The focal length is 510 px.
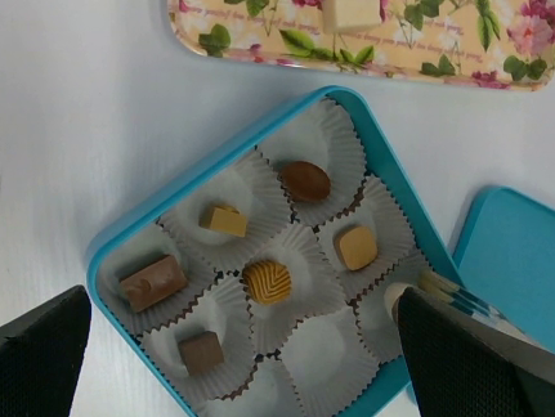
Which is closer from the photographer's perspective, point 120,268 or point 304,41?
point 120,268

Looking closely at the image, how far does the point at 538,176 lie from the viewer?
1.374ft

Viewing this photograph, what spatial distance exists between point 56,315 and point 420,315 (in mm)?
93

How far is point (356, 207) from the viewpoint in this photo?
0.319 m

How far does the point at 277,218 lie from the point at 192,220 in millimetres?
52

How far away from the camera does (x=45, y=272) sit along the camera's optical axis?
0.283m

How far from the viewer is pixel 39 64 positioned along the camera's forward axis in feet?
0.906

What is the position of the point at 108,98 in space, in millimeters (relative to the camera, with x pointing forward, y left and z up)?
(291, 97, 63)

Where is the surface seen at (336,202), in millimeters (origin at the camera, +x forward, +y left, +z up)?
(326, -37, 3)

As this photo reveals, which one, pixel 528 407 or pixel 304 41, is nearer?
pixel 528 407

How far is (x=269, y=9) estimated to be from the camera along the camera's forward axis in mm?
322

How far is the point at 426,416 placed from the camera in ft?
0.419

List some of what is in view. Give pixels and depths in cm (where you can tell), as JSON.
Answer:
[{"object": "floral tray", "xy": [356, 50], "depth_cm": 34.7}, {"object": "teal box", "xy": [103, 260]}]

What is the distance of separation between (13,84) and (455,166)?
0.990 feet

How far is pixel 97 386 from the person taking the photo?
0.976 ft

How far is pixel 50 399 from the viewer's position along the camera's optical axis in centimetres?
11.5

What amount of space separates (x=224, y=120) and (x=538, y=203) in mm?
264

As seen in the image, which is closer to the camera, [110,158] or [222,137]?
[110,158]
